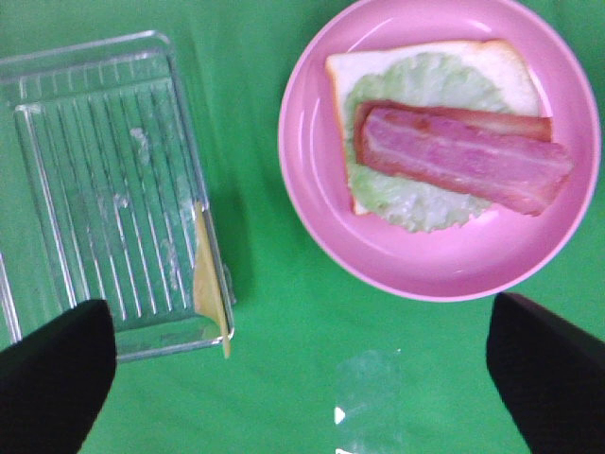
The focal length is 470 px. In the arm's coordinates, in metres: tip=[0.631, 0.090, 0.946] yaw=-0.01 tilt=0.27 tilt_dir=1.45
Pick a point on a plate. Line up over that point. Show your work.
Plate: pixel (477, 259)
Where the gripper would land: (285, 221)
Offset right in the picture ≈ 0.135 m
Offset up in the picture ≈ -0.023 m
Picture right, in the arm's axes = (cos(yaw), sin(yaw)) = (cos(-0.01), sin(-0.01)) = (1.000, -0.010)
Picture up, in the arm's axes = (-sin(yaw), cos(yaw)) = (0.010, 1.000)
Move = offset right × picture right + offset up × picture up = 0.135 × (1.000, -0.010) + (-0.023) × (0.010, 1.000) = (0.135, -0.024) m
Goal = tip + move = (0.631, 0.090) + (0.135, -0.024) = (0.766, 0.066) m
Length of the move = √(0.135² + (-0.024)²) = 0.137 m
Already lined up (within 0.02 m)? 0.137 ≥ 0.02, so no
